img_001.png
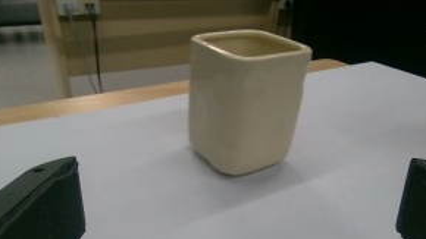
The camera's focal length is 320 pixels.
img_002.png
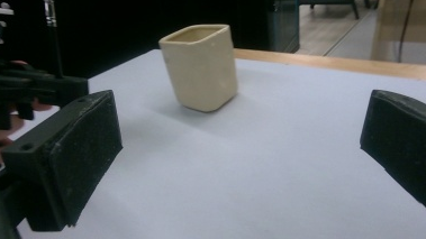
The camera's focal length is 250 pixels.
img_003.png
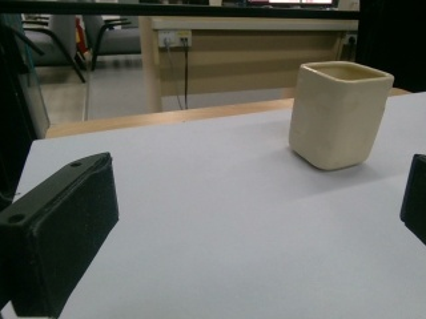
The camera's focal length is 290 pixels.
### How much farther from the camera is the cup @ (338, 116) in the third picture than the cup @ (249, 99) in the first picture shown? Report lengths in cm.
5.7 centimetres

